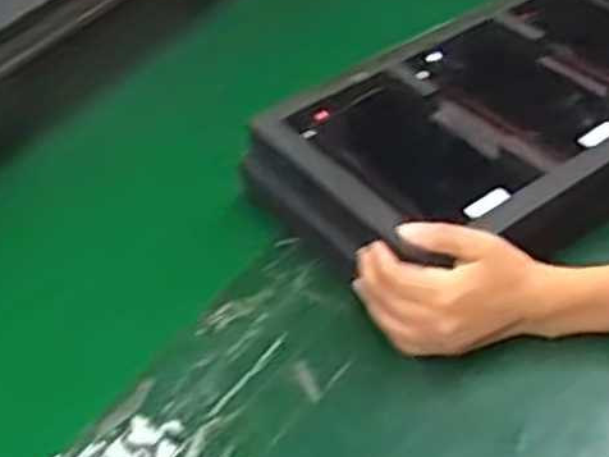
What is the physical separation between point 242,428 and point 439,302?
147 millimetres

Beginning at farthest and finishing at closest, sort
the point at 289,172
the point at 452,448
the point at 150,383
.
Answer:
the point at 289,172, the point at 150,383, the point at 452,448

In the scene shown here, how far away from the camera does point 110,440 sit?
59.3 cm

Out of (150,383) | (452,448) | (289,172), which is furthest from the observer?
(289,172)

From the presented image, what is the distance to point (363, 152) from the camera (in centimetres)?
69.5

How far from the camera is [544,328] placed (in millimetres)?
602

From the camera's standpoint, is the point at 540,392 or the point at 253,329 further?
the point at 253,329

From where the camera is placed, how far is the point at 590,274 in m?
0.588

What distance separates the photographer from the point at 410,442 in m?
0.568

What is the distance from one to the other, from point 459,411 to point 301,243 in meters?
0.191

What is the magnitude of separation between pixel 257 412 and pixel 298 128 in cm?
23.1

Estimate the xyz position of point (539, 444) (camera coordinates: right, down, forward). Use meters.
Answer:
(0.139, 0.128, 0.547)

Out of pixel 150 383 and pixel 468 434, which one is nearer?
pixel 468 434

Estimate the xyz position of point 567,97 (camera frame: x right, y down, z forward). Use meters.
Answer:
(0.214, -0.107, 0.758)

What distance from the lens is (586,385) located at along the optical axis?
1.887 feet

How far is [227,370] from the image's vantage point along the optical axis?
24.59 inches

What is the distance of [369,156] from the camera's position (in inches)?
27.24

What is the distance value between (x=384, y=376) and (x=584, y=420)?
0.129m

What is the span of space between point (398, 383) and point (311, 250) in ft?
0.444

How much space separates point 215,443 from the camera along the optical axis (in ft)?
1.926

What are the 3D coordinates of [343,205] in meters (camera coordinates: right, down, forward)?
(0.027, -0.016, 0.656)

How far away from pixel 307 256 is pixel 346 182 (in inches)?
2.56

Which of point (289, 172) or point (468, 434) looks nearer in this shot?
point (468, 434)
